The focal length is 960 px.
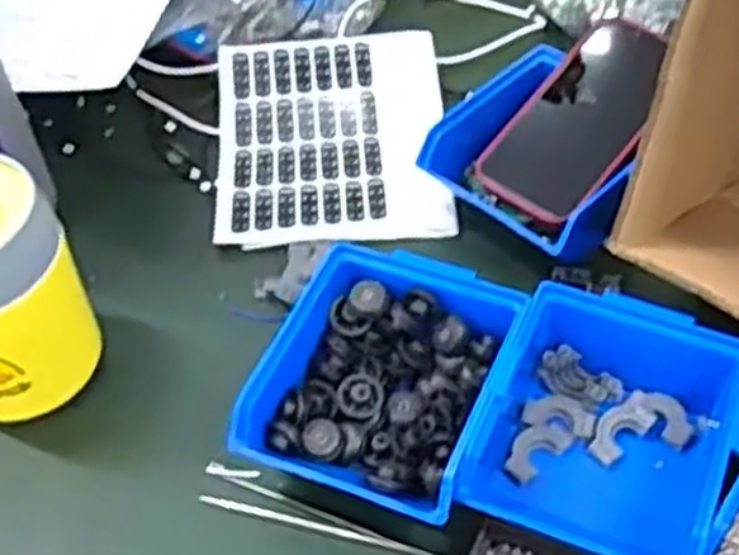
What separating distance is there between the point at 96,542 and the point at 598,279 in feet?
1.093

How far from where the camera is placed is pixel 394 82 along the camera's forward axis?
0.713m

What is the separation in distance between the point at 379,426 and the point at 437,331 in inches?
2.41

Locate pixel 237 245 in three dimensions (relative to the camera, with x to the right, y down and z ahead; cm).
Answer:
(-8.5, -2.1, 63.2)

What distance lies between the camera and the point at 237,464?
531 mm

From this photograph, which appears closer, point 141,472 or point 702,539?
point 702,539

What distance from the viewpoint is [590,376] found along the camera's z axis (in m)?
0.526

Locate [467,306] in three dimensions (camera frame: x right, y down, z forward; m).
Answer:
(0.054, 0.016, 0.523)

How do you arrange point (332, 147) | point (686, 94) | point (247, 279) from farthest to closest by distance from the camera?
point (332, 147) → point (247, 279) → point (686, 94)

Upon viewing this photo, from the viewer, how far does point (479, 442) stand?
45.2 centimetres

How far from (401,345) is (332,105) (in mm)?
241

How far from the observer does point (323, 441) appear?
508 mm

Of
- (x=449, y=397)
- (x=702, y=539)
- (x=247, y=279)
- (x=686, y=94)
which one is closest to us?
(x=702, y=539)

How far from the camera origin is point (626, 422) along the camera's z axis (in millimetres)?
511

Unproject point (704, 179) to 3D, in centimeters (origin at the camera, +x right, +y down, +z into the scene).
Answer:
(20.0, -5.9, 56.2)

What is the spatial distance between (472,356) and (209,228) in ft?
0.715

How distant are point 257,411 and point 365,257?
0.106 meters

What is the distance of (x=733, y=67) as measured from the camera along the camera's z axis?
50.0 cm

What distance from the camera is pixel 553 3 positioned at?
75.8cm

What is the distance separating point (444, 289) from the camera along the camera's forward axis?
20.73 inches

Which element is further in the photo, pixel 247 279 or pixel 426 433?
pixel 247 279

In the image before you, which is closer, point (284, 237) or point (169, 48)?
point (284, 237)

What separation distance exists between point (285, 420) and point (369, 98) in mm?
297
